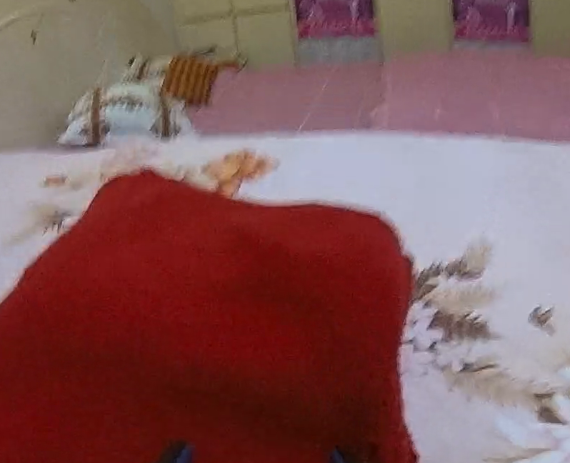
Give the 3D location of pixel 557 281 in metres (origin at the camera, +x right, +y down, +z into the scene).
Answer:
(0.167, 0.025, 0.294)

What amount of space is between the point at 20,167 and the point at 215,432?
0.544 meters

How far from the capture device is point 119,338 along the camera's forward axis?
0.605 feet

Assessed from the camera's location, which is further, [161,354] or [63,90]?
[63,90]

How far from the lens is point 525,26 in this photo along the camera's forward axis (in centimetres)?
221.7

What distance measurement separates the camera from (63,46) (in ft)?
5.170

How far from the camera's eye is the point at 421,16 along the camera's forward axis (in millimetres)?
2313

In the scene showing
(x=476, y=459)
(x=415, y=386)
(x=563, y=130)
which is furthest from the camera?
(x=563, y=130)

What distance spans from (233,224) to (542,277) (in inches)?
7.45

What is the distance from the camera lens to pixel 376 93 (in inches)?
63.41

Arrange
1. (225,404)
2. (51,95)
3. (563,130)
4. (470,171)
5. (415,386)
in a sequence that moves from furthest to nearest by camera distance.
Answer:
(51,95) → (563,130) → (470,171) → (415,386) → (225,404)

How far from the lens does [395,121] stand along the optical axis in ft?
4.014

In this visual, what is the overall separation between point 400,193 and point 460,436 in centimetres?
23.1

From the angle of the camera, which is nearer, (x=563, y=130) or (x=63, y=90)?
(x=563, y=130)

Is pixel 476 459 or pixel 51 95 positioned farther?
pixel 51 95

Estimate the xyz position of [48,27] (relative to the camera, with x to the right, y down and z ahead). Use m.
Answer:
(-0.734, -0.685, 1.490)

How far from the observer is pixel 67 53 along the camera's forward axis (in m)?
1.597

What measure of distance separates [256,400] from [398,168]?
322mm

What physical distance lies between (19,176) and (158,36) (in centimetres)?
186.7

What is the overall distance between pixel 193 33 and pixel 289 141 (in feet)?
7.489

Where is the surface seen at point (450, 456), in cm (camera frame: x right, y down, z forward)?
(7.1, 9.2, 20.0)

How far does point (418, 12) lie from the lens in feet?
7.575

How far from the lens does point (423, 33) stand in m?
2.356
